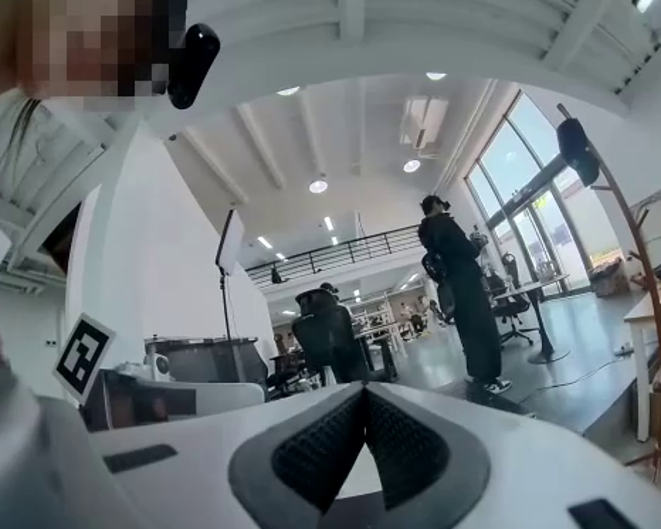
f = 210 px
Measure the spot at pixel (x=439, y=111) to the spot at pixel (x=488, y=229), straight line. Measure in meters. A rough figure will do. 3.44 m
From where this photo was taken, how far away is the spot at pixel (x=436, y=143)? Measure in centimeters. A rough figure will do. 531 cm
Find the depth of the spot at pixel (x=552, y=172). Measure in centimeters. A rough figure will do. 264 cm
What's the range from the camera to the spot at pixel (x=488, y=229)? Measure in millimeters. 5103 mm
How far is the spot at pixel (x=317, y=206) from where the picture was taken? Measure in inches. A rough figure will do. 278 in
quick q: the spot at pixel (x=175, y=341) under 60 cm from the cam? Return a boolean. false
